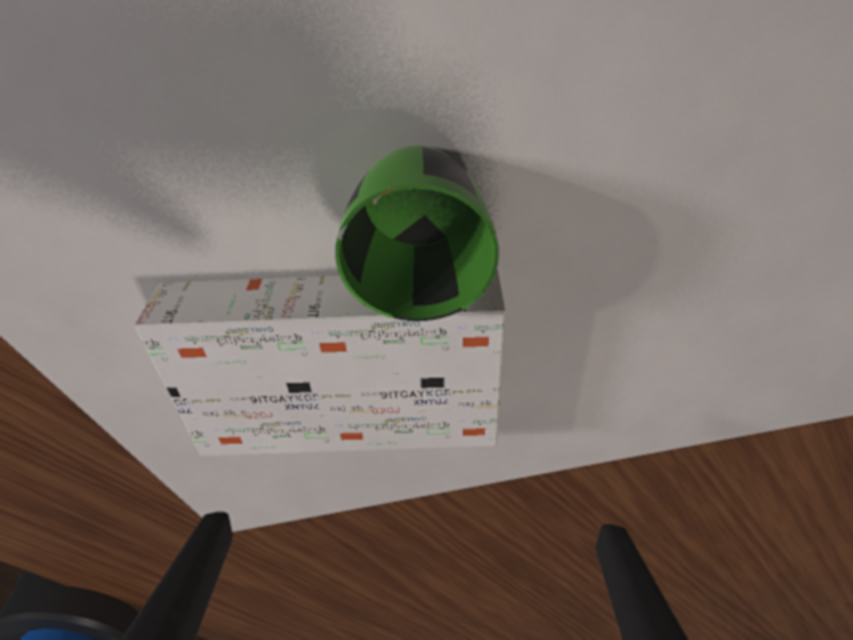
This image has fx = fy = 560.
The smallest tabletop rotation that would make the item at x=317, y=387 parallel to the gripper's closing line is 4 deg.
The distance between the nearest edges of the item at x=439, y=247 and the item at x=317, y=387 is 0.010 m.
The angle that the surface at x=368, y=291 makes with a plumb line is 2 deg.
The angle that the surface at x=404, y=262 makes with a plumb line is 12 deg.
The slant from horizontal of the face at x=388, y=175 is 86 deg.
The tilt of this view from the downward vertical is 41 deg.
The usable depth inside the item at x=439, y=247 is 0.034 m.
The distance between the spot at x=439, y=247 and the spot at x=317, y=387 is 0.071 m.
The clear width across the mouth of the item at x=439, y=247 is 0.044 m.
